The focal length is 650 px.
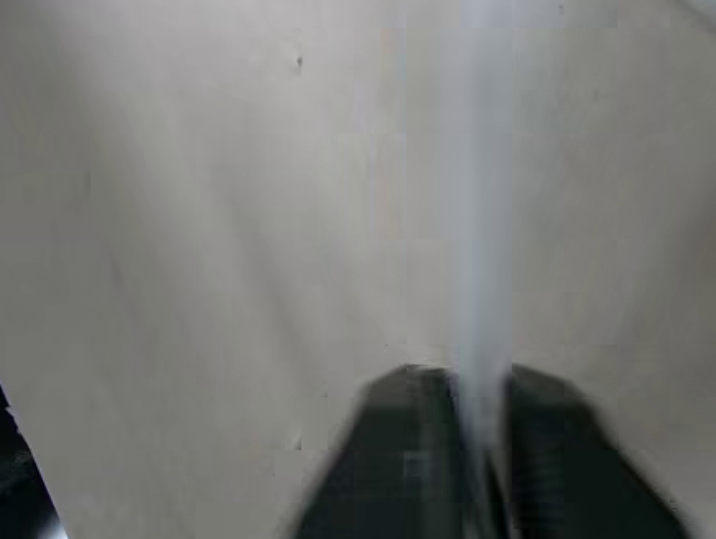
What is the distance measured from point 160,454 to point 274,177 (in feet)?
0.210

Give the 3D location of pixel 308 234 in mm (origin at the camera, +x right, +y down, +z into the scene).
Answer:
(-10, -7, 136)

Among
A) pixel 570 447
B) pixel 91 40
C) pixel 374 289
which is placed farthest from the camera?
pixel 91 40

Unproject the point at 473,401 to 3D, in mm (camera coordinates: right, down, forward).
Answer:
(15, 17, 82)

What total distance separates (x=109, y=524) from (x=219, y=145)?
0.282ft

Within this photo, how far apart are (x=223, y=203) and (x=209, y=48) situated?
40 millimetres

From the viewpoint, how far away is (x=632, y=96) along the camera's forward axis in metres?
0.109

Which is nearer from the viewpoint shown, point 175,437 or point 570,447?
point 570,447

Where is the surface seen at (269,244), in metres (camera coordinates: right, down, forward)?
(-0.019, -0.005, 0.141)

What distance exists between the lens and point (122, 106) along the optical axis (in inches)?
6.59

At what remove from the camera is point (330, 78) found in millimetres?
144

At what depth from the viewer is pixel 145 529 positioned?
13.1cm

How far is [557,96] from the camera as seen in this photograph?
11.7cm

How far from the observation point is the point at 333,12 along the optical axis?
14.8 centimetres

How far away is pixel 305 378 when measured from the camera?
125mm

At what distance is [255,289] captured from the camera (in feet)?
0.457

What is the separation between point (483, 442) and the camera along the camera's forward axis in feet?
0.250

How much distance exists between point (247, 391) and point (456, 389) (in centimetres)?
6.2

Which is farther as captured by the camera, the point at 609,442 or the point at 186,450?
the point at 186,450

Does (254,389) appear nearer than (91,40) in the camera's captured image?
Yes

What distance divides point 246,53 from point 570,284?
94 mm

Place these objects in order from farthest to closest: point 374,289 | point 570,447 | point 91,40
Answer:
point 91,40 → point 374,289 → point 570,447

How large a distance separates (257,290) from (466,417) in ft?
0.234
